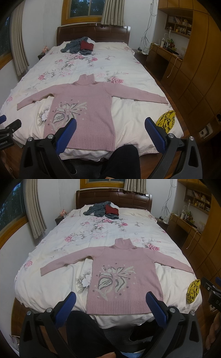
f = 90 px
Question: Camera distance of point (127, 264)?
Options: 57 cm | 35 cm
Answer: 57 cm

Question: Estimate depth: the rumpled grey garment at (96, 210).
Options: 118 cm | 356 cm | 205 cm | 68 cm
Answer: 118 cm

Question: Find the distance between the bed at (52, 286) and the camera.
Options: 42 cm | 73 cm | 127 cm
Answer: 42 cm

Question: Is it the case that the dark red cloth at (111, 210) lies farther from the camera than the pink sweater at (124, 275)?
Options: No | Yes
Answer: Yes

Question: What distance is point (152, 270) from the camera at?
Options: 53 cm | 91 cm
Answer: 53 cm

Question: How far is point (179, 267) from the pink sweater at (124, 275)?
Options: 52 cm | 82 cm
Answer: 52 cm

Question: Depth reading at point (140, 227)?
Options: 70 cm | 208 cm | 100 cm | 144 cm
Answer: 100 cm

